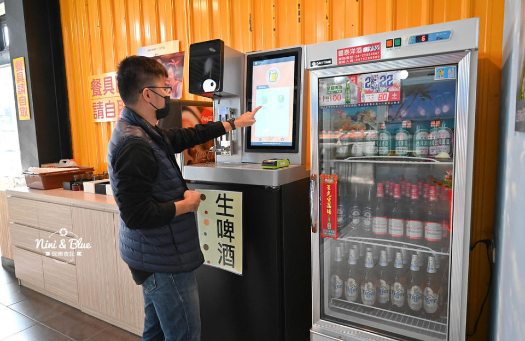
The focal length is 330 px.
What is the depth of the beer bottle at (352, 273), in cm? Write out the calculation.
Edges: (353, 245), (351, 302)
Physical span ≈ 34.3 cm
Span in the image = sqrt((353 - 351)^2 + (302 - 245)^2) = 57 px
Depth = focal length * physical span / span in the image = 330 * 34.3 / 57 = 198.6 cm
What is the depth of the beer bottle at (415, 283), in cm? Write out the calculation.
Edges: (415, 253), (415, 313)
Physical span ≈ 33.5 cm
Span in the image = 313 - 253 = 60 px
Depth = focal length * physical span / span in the image = 330 * 33.5 / 60 = 184.2 cm
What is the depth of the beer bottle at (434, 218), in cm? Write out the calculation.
Edges: (433, 184), (433, 249)
Physical span ≈ 34.4 cm
Span in the image = 249 - 184 = 65 px
Depth = focal length * physical span / span in the image = 330 * 34.4 / 65 = 174.6 cm
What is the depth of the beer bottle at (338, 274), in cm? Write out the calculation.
Edges: (338, 243), (336, 298)
Physical span ≈ 34.1 cm
Span in the image = sqrt((338 - 336)^2 + (298 - 243)^2) = 55 px
Depth = focal length * physical span / span in the image = 330 * 34.1 / 55 = 204.6 cm
